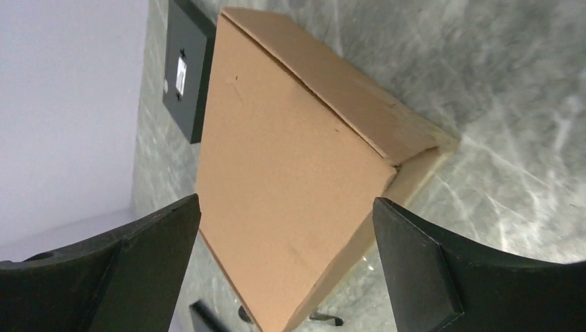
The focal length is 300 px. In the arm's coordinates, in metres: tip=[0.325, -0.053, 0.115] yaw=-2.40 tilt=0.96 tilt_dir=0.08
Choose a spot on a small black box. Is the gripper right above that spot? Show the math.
Small black box: at (190, 27)
Where the gripper would land: (341, 180)
Offset right in the image ≈ -0.259 m
Offset up in the image ≈ 0.101 m
Image right, in the arm's axes = (cos(yaw), sin(yaw)) = (cos(-2.40), sin(-2.40)) = (-0.737, -0.675)
Image up, in the arm's axes = (-sin(yaw), cos(yaw)) = (0.675, -0.737)
Move = offset right × image right + offset up × image up = -0.259 × (-0.737, -0.675) + 0.101 × (0.675, -0.737) = (0.259, 0.100) m
Goal = tip + move = (0.325, -0.053) + (0.259, 0.100) = (0.584, 0.047) m
Distance to move = √(0.259² + 0.100²) = 0.278 m
Lined up (within 0.02 m)? 0.278 ≥ 0.02, so no
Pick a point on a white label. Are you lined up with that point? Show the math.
White label: at (182, 66)
Where the gripper would land: (341, 180)
Offset right in the image ≈ -0.296 m
Offset up in the image ≈ 0.058 m
Image right, in the arm's axes = (cos(yaw), sin(yaw)) = (cos(-2.40), sin(-2.40)) = (-0.737, -0.675)
Image up, in the arm's axes = (-sin(yaw), cos(yaw)) = (0.675, -0.737)
Move = offset right × image right + offset up × image up = -0.296 × (-0.737, -0.675) + 0.058 × (0.675, -0.737) = (0.257, 0.157) m
Goal = tip + move = (0.325, -0.053) + (0.257, 0.157) = (0.582, 0.104) m
Distance to move = √(0.257² + 0.157²) = 0.301 m
Lined up (within 0.02 m)? 0.301 ≥ 0.02, so no
